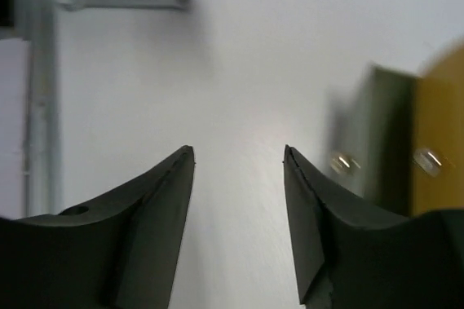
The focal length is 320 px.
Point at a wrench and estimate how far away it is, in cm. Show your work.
Location: (77, 3)
Opposite edges: (68, 2), (191, 2)
Span in the image = 191 − 68 = 123 px
True span ≈ 17.8 cm
Distance = focal length × true span ÷ span in the image = 320 × 17.8 ÷ 123 = 46.3 cm
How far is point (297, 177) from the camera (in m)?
0.108
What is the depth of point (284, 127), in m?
0.420
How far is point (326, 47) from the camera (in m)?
0.464
